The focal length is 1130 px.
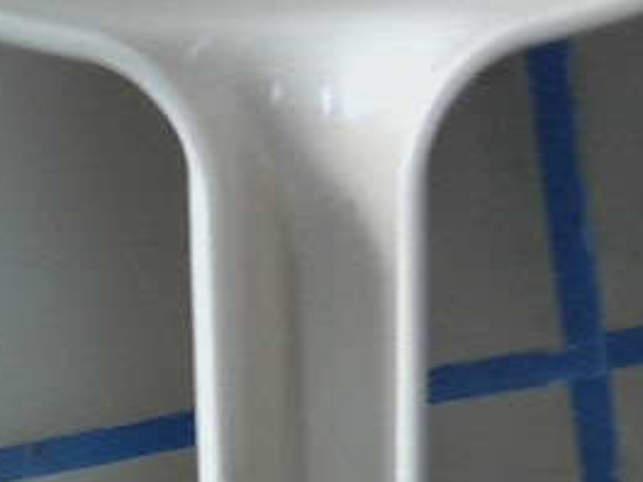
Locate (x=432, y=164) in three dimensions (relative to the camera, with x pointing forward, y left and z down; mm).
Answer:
(263, -25, -17)

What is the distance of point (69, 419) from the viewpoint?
0.272 m

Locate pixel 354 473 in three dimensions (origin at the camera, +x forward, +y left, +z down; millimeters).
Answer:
(151, -4, 31)

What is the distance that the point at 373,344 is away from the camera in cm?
15.0

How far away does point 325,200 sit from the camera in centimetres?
15.2

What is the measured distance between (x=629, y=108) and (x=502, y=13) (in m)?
0.119

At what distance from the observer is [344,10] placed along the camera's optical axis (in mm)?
159

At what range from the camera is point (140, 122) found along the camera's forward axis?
25.8 centimetres

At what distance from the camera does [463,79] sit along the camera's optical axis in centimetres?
15.1

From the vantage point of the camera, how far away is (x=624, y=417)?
277mm

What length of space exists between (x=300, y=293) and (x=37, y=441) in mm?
143

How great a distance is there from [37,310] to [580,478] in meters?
0.139

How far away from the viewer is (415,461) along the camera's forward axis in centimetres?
14.7

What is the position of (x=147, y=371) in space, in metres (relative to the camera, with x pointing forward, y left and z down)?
(0.270, 0.042, 0.032)

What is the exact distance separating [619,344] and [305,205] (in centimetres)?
14.4

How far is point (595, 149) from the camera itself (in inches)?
10.41
